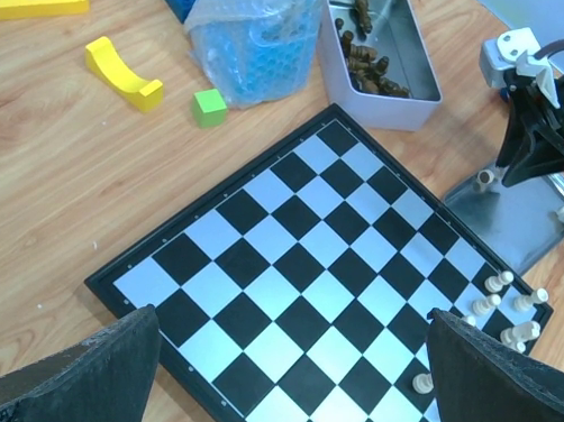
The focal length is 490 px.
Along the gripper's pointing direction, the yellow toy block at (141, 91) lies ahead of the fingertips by 13 in.
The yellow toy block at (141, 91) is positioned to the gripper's left.
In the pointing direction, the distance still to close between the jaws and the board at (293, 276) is 7 in.
